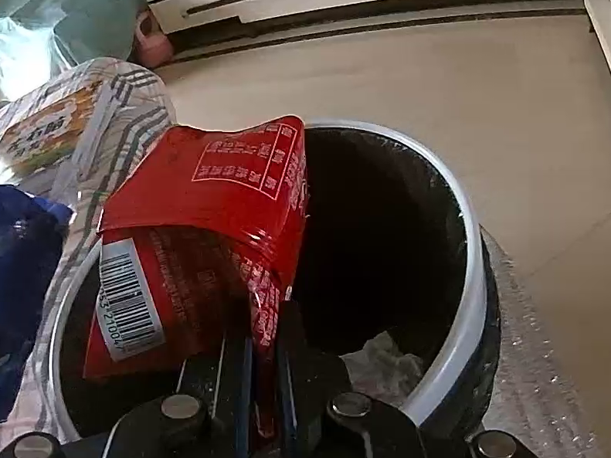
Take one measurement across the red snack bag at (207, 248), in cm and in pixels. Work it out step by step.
Physical span ≈ 4.8 cm
Endpoints: (102, 236), (297, 259)
Span in pixels = √((297 - 102)² + (259 - 236)²) = 196 px
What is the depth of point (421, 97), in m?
1.143
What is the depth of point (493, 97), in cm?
101.6
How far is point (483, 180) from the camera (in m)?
0.840
